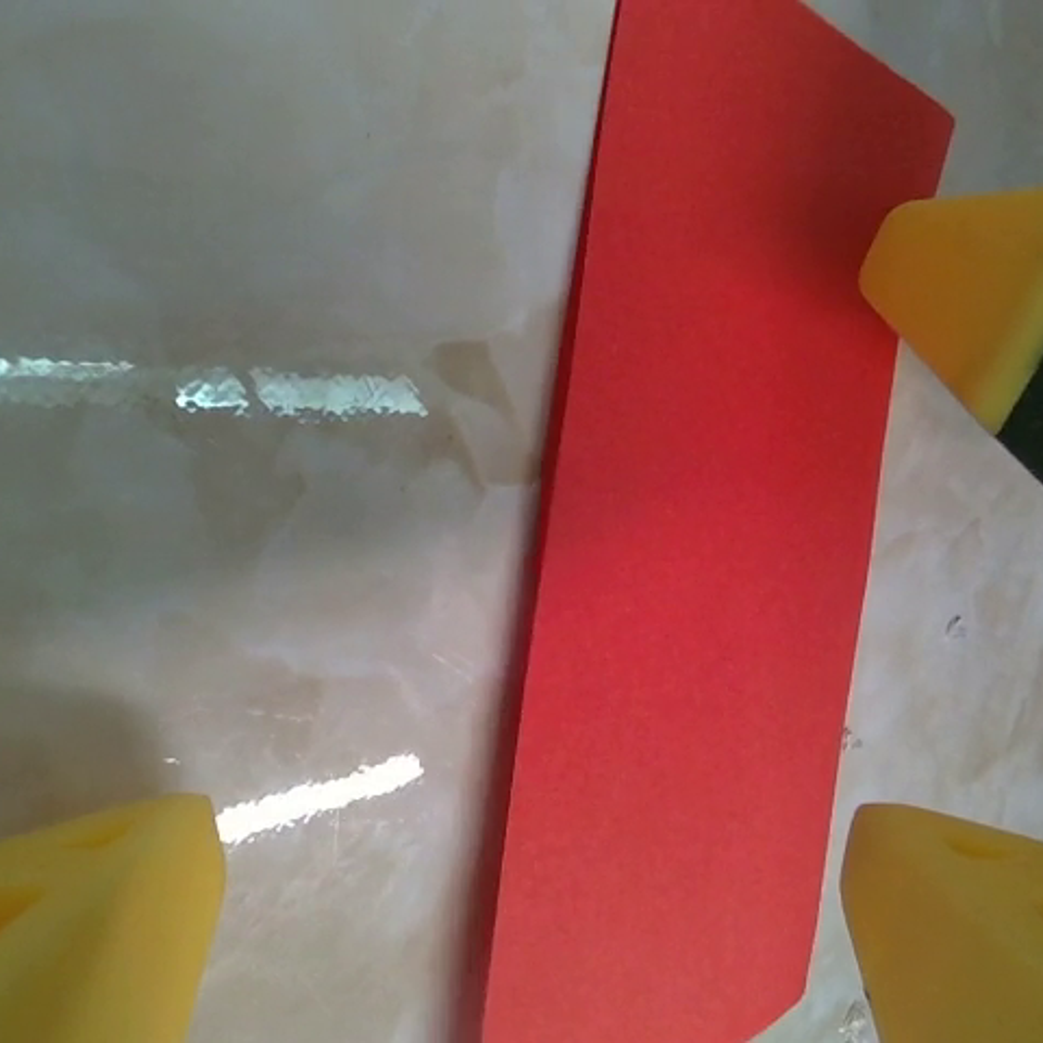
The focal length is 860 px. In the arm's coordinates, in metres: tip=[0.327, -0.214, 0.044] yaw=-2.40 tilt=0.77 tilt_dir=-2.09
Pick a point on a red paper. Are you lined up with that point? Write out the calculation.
Red paper: at (722, 411)
Where the gripper would land if it went straight down: (378, 739)
Error right in the picture ≈ 0.068 m
Error up in the picture ≈ 0.040 m
Picture right, in the arm's axes = (cos(yaw), sin(yaw)) = (cos(-2.40), sin(-2.40)) = (-0.737, -0.675)
Picture up, in the arm's axes = (-sin(yaw), cos(yaw)) = (0.675, -0.737)
Move = error right × picture right + error up × picture up = 0.068 × (-0.737, -0.675) + 0.040 × (0.675, -0.737) = (-0.023, -0.075) m
Goal = tip + move = (0.327, -0.214) + (-0.023, -0.075) = (0.304, -0.289) m
Distance to move = √((-0.023)² + (-0.075)²) = 0.078 m
Lined up (within 0.02 m)? 0.078 ≥ 0.02, so no
